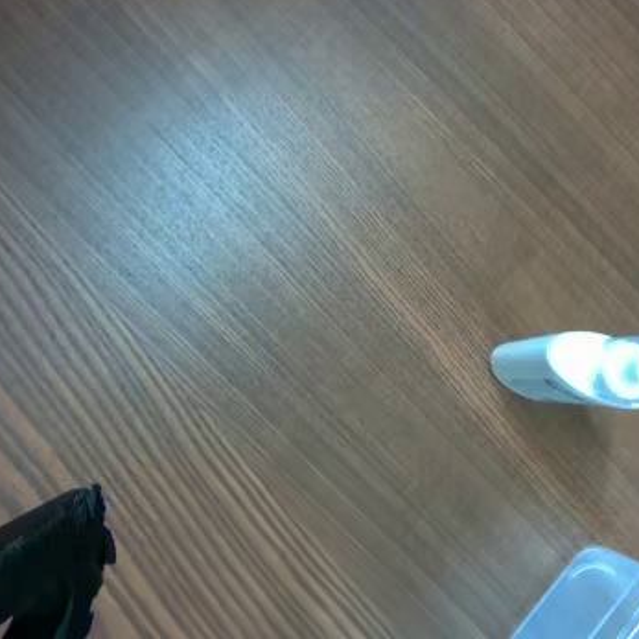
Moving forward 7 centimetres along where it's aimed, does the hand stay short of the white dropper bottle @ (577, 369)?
yep
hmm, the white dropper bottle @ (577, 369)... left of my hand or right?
right
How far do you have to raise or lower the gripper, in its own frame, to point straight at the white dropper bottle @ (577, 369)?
7.8 centimetres down
